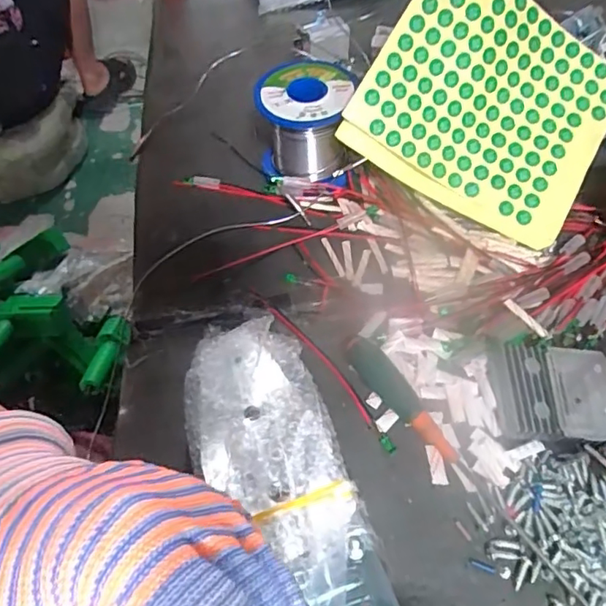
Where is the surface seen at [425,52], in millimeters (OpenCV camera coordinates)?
(73, -148, 321)

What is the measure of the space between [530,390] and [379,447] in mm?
81

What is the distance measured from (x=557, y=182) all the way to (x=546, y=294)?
3.10 inches

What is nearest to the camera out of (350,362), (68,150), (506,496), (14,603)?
(14,603)

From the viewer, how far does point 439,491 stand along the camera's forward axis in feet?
0.877

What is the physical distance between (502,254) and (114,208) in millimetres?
1335

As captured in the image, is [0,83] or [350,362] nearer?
[350,362]

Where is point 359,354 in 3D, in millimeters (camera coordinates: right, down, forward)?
(31, 28, 305)

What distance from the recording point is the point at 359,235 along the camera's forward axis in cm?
35.8

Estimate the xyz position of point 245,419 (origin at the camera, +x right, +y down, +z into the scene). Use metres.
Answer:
(-0.028, 0.056, 0.267)

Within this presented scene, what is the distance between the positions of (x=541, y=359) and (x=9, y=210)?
5.269ft

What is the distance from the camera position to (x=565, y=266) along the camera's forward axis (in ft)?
1.087

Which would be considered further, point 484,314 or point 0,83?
point 0,83

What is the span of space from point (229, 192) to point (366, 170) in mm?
98

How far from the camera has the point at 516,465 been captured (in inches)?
10.63

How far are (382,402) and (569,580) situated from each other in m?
0.109

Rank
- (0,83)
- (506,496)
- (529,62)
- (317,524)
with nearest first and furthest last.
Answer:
(317,524)
(506,496)
(529,62)
(0,83)

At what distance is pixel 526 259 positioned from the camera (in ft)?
1.105

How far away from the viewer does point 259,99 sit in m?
0.347

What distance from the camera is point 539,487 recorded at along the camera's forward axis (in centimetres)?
26.5

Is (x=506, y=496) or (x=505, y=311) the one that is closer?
(x=506, y=496)

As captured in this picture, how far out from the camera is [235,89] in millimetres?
447

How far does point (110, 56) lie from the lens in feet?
6.175
